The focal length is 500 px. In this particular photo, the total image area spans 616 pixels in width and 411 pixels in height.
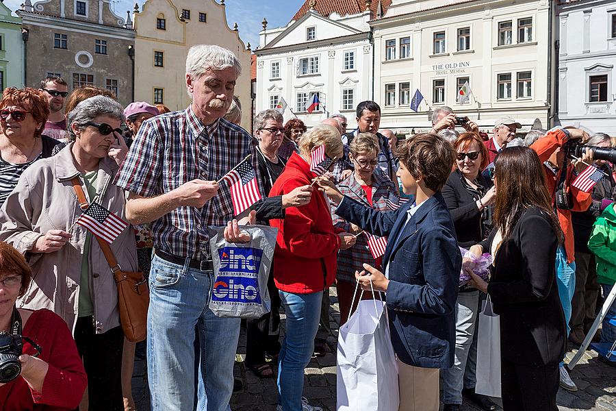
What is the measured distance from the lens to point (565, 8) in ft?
91.0

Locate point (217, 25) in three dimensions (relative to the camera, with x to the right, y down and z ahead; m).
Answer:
(-7.17, -14.26, 39.81)

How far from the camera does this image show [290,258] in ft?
11.5

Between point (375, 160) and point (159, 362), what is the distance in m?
2.88

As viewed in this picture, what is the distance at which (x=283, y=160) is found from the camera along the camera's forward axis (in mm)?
5574

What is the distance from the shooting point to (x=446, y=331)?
2.82 m

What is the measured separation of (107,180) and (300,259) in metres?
1.35

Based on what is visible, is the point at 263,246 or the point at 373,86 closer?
the point at 263,246

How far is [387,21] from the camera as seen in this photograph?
3322 centimetres

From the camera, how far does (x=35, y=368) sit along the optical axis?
6.95ft

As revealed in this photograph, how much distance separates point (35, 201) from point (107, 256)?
0.50 m

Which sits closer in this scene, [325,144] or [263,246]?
[263,246]

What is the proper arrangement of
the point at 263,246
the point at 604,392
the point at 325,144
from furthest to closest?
the point at 604,392
the point at 325,144
the point at 263,246

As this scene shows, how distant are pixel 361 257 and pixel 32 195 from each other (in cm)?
285

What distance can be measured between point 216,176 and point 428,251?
1.21 m

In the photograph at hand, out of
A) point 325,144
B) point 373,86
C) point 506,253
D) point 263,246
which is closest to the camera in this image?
point 263,246

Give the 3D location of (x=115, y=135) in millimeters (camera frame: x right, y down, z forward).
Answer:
(-1190, -429, 3109)

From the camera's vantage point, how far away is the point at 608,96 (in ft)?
87.8

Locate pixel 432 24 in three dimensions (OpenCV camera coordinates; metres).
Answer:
(7.84, -11.43, 31.78)

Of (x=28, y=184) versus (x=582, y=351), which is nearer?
(x=28, y=184)

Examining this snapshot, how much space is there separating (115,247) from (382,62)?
3287cm

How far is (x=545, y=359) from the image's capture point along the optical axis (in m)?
2.85

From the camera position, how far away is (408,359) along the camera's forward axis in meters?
2.84
